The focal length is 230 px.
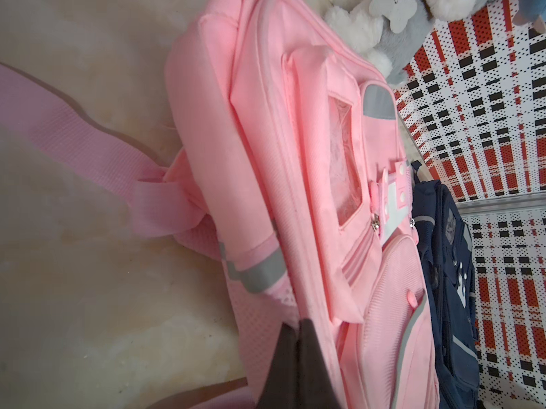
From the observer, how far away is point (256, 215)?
0.294 feet

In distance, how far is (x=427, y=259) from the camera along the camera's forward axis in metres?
0.382

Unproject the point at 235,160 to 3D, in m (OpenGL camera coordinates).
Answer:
(-0.014, 0.016, -0.090)

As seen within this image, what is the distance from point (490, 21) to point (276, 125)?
54.8 cm

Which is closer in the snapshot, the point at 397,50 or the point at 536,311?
the point at 397,50

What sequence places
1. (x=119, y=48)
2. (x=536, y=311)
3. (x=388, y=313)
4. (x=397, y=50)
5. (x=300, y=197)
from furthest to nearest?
(x=536, y=311)
(x=397, y=50)
(x=388, y=313)
(x=119, y=48)
(x=300, y=197)

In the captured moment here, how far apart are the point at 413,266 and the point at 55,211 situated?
12.18 inches

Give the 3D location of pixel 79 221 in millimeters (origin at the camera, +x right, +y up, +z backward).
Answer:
(-99, -8, -128)

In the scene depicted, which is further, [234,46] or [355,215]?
[355,215]

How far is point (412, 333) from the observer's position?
216mm

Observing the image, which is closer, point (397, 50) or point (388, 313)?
point (388, 313)

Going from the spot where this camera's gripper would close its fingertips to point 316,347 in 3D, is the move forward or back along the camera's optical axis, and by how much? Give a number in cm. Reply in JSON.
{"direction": "back", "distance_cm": 1.8}

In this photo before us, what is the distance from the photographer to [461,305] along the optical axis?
0.465m

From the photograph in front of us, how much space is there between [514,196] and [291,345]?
0.955 metres

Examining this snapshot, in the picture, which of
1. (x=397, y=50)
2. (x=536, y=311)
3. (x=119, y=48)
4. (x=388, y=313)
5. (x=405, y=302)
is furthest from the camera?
(x=536, y=311)

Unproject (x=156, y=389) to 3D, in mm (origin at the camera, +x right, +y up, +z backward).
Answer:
(-66, -99, -139)

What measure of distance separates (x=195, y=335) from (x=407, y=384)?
195mm

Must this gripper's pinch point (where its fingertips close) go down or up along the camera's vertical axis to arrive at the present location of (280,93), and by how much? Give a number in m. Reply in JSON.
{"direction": "up", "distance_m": 0.094}

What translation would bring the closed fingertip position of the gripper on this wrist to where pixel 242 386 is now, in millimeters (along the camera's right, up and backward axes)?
(-30, -74, -75)

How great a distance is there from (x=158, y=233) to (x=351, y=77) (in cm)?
16.3

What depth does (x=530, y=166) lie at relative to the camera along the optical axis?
561mm

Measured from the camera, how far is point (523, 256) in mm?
608

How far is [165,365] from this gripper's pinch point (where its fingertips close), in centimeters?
9.5

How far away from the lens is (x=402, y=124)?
547 millimetres

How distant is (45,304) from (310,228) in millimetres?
126

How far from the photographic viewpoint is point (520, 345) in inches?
21.53

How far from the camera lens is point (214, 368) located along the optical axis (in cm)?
16.1
